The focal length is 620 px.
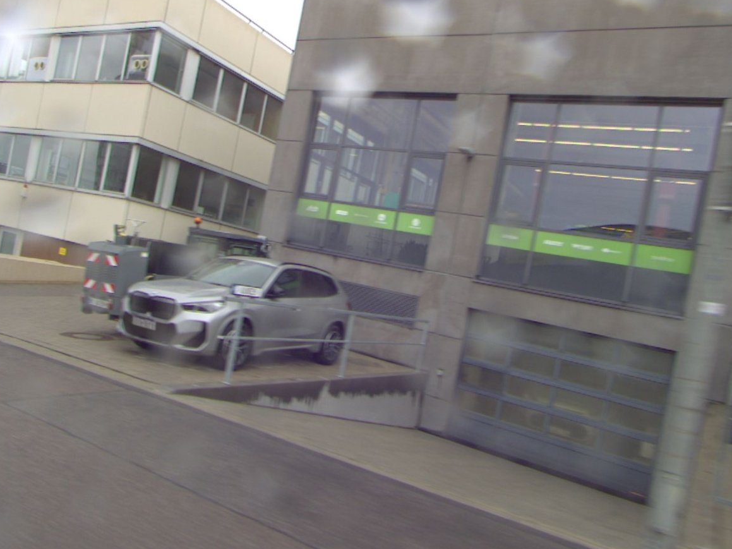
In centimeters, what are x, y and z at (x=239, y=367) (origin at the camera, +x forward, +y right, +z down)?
(873, -179, 126)

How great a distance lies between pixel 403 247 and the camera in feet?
43.8

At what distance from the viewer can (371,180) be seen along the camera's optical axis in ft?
61.4

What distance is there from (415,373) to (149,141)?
1076cm

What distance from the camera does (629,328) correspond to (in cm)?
1092

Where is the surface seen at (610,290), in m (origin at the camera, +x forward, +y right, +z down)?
(11.29, 4.33, 0.28)

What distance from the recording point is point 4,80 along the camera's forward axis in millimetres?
21359

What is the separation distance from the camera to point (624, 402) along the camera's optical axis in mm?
10937

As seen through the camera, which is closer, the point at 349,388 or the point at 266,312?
the point at 266,312

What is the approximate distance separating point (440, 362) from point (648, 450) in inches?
155

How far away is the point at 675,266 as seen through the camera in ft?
35.7

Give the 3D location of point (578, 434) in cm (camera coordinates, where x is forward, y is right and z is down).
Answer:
(1136, 381, 278)

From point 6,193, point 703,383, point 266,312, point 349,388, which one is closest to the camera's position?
point 703,383

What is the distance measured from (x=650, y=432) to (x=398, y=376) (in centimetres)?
432

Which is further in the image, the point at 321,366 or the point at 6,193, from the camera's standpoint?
the point at 6,193

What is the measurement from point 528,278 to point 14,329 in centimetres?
896

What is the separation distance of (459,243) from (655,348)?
3.93m

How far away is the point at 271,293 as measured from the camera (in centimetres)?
943

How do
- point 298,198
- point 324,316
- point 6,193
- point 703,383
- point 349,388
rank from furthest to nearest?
point 6,193
point 298,198
point 324,316
point 349,388
point 703,383

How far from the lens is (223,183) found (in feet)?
79.8

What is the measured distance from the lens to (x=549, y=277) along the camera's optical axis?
38.8ft

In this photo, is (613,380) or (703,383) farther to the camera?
(613,380)

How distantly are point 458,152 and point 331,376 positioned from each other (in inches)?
219
